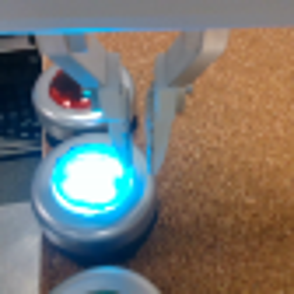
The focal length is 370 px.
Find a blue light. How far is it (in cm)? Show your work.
Location: (89, 180)
Edge pixels: (54, 180), (131, 180)
Size in the image = 131 - 54 = 77 px
Physical size ≈ 4.0 cm
Distance from the camera = focal length * physical size / size in the image = 370 * 4.0 / 77 = 19.2 cm
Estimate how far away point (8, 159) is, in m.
1.884
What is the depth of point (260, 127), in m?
0.268
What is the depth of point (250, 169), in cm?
24.7
